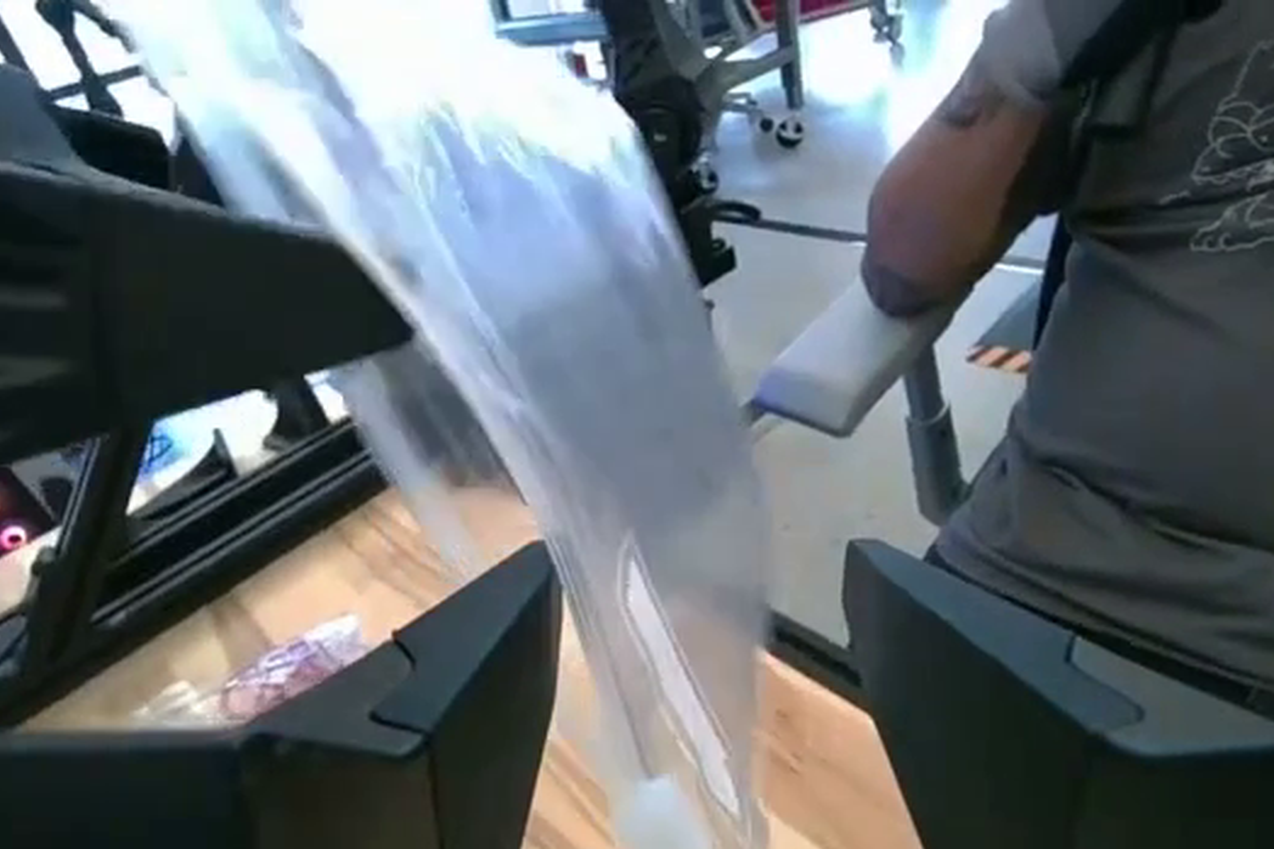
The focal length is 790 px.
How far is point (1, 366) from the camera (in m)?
0.091
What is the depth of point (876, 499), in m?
1.609
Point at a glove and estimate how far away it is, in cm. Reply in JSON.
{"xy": [1058, 45], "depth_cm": 52.2}
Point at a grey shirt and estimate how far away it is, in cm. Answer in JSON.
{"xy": [1187, 512], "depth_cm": 49.0}
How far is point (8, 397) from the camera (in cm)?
9.1
